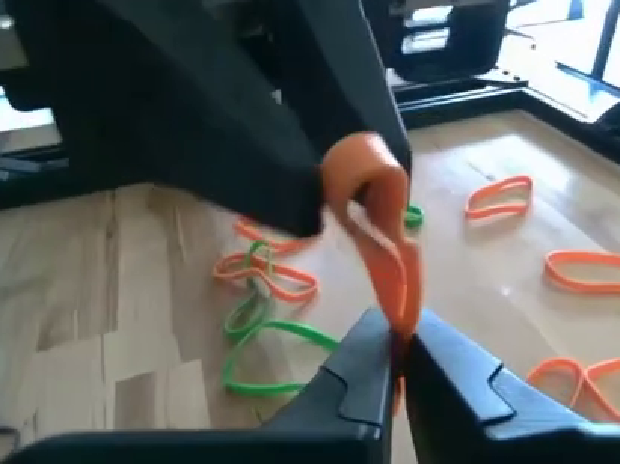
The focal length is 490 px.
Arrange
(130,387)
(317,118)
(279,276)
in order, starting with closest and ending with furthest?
(317,118), (130,387), (279,276)

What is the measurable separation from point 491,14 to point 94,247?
1.023 feet

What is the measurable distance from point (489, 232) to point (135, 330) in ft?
0.782

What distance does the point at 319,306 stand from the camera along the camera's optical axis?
0.292m

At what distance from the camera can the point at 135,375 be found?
264mm

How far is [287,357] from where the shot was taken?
0.262 meters

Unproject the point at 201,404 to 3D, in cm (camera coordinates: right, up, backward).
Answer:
(-5.3, -8.5, -24.5)

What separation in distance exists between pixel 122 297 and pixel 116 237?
0.073m

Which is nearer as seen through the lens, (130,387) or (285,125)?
(285,125)

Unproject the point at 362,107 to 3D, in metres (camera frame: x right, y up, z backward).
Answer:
(0.008, 0.018, -0.071)

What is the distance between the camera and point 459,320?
27.2 cm

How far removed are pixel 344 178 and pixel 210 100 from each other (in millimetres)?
22

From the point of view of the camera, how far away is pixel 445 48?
0.528ft

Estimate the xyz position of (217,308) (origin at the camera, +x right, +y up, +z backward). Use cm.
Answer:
(-5.4, -4.6, -30.0)

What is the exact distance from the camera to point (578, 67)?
9.838 ft

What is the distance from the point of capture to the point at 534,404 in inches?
2.39

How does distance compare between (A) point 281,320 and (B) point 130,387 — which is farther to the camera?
(A) point 281,320

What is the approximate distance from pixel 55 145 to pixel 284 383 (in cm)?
34.9

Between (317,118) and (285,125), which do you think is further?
(317,118)

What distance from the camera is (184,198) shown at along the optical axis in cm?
41.4

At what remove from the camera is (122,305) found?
1.021ft

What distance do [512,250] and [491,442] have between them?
0.287 metres

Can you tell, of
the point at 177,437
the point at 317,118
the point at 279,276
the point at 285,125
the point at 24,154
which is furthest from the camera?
the point at 24,154
